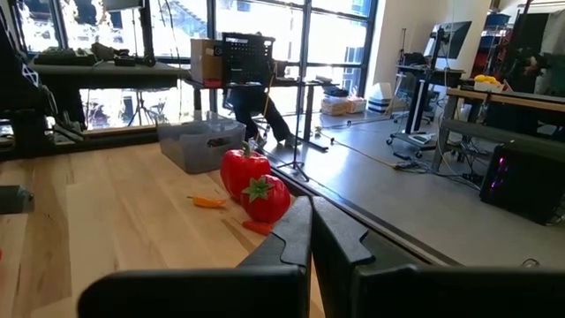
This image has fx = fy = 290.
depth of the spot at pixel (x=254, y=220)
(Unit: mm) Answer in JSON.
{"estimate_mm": 411}
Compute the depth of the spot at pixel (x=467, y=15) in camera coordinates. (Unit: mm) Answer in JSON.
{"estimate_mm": 3392}
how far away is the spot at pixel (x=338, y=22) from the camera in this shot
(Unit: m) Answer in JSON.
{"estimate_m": 4.738}
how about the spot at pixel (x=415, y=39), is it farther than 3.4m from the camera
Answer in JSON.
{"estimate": true}
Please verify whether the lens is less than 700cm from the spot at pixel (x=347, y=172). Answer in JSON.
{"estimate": true}
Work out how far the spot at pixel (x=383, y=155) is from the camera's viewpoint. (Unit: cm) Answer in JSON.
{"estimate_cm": 337.1}
